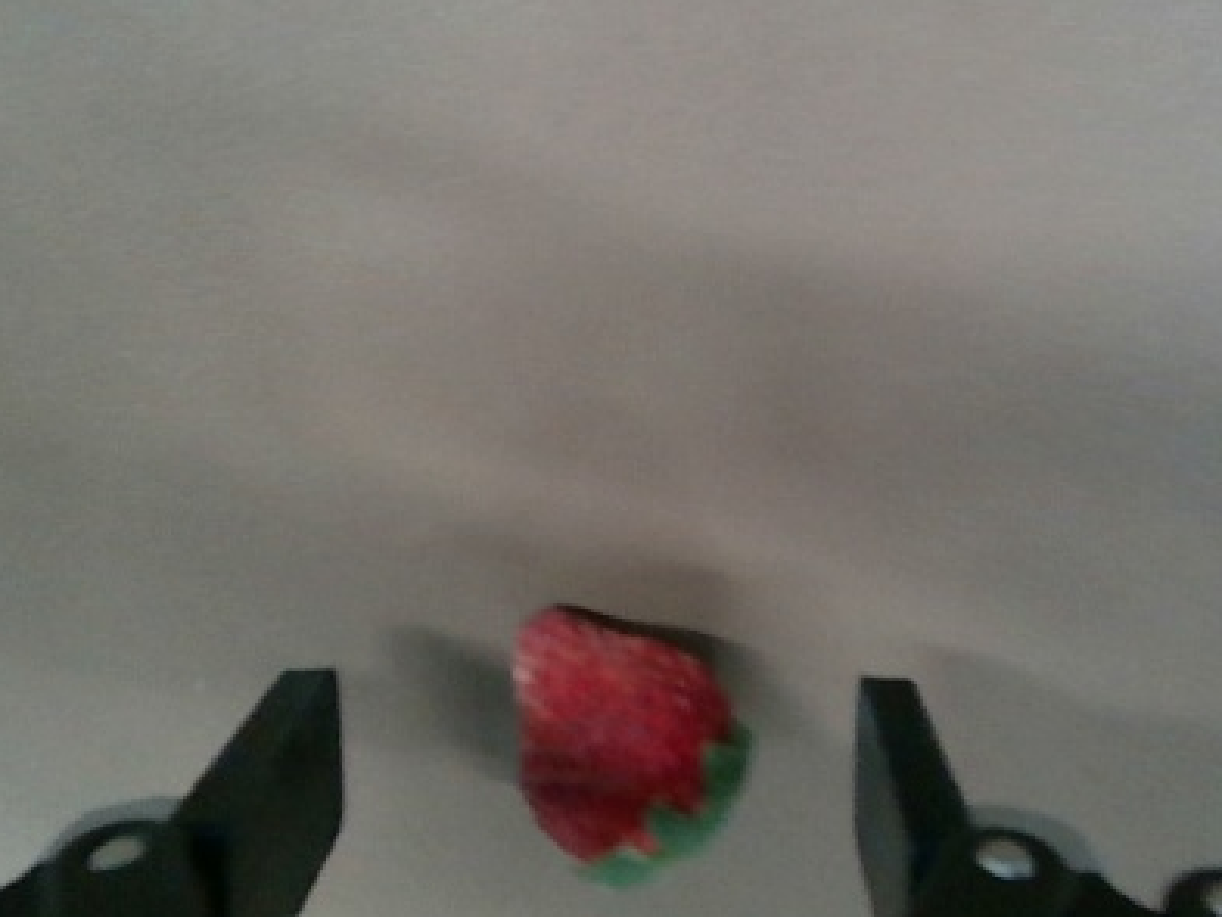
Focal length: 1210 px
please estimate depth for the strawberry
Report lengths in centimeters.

Around 15.7 cm.

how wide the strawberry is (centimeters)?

Around 2.8 cm.

